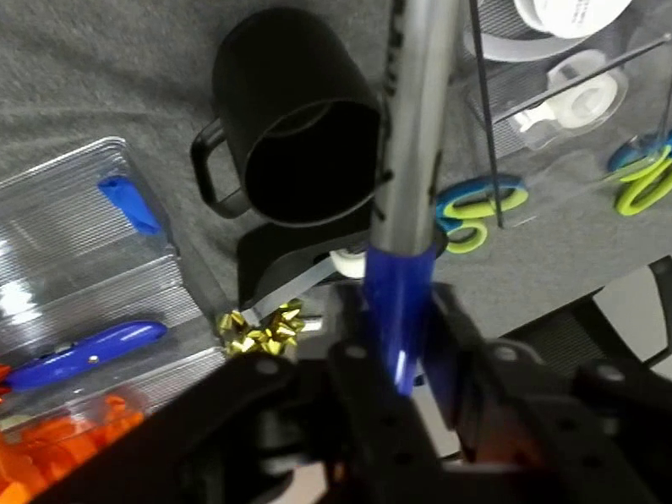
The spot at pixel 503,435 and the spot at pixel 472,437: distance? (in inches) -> 0.9
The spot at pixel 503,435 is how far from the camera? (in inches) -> 4.4
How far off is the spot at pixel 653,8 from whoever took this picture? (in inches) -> 17.5
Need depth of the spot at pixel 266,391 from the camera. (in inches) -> 4.4
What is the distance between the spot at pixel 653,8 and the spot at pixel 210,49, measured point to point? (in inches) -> 12.0
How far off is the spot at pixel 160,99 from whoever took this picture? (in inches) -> 14.6
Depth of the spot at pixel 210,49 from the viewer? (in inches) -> 14.2
